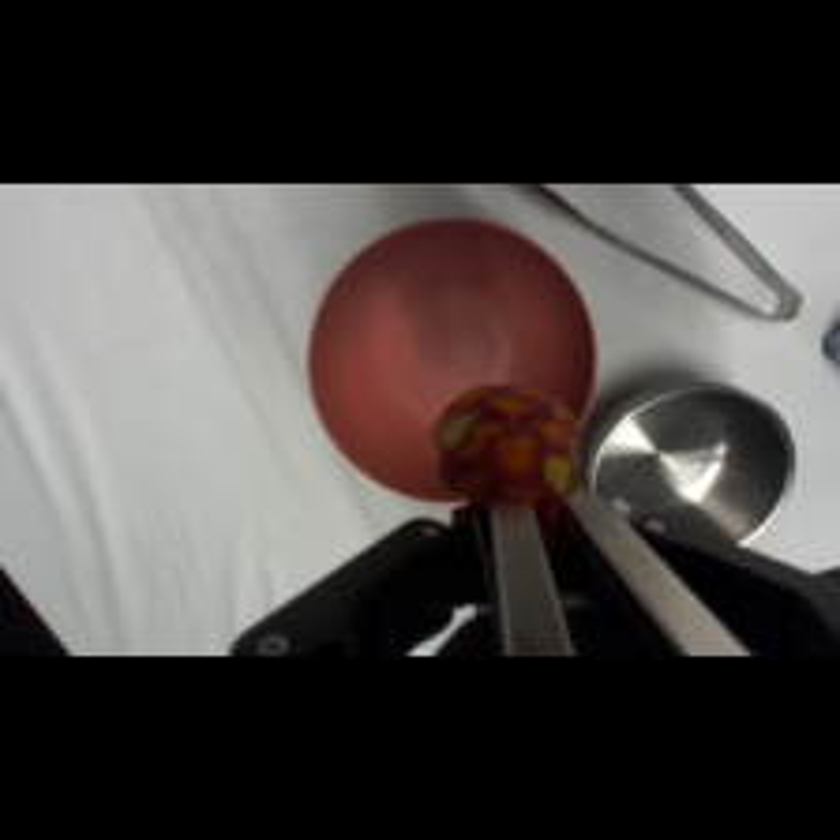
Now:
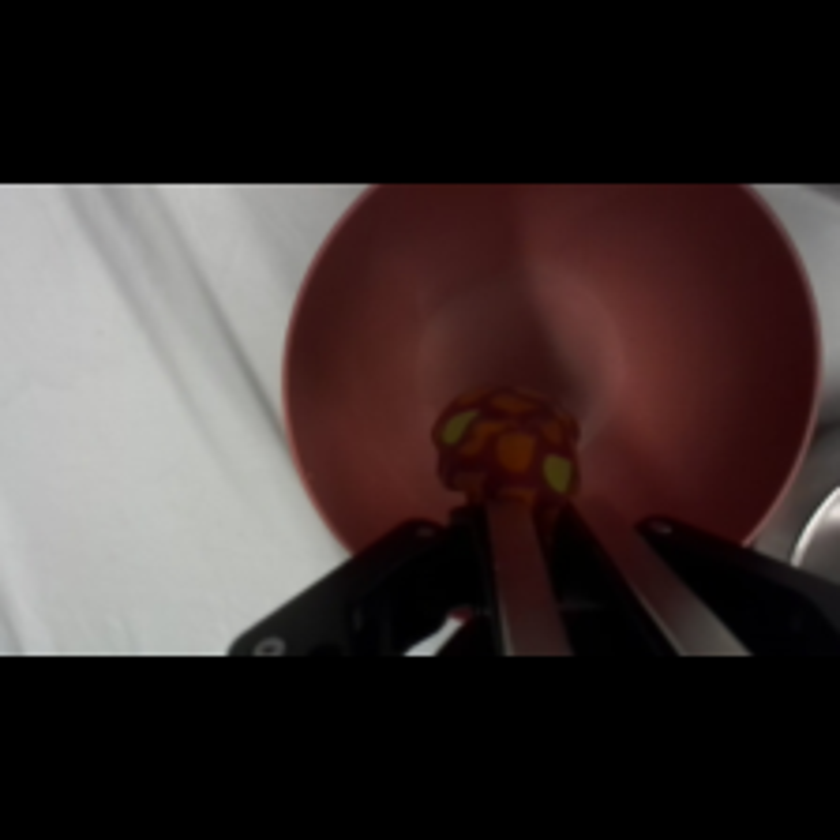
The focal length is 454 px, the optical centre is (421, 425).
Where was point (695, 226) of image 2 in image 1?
[539, 277]
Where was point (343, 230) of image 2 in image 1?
[344, 272]
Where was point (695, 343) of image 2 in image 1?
[548, 340]
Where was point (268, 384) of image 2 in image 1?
[287, 354]
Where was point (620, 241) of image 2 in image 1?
[506, 278]
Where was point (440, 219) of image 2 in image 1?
[400, 262]
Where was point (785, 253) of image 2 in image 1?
[577, 297]
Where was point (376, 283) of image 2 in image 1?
[361, 297]
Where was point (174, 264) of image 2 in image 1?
[228, 273]
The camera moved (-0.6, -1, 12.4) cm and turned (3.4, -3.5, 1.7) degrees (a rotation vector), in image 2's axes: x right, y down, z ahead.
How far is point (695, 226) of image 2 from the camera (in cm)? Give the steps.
Same point in image 1: (539, 277)
Lens distortion: small
With the camera's turn undone = (539, 277) rotated by (-3.4, 3.5, -1.7) degrees = (563, 300)
Shift in x = 563 − 695 = -132 px
Pixels from centre = 563 − 421 = 142 px
Depth = (focal length × move right − pixels from centre × move ahead) ÷ shift = (454 × (-0.6) − 142 × 12.4) ÷ (-132) = (-272.4 − 1760.8) ÷ (-132) = -2033.2 ÷ (-132) = 15.4 cm
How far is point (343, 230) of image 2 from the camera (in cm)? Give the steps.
Same point in image 1: (344, 272)
Lens distortion: small
With the camera's turn undone = (344, 272) rotated by (-3.4, 3.5, -1.7) degrees = (369, 304)
Shift in y = 304 − 230 = 74 px
Pixels from centre = 304 − 425 = -121 px
Depth = (focal length × move down − pixels from centre × move ahead) ÷ shift = (454 × (-1) − (-121) × 12.4) ÷ 74 = (-454 − (-1500.4)) ÷ 74 = 1046.4 ÷ 74 = 14.1 cm
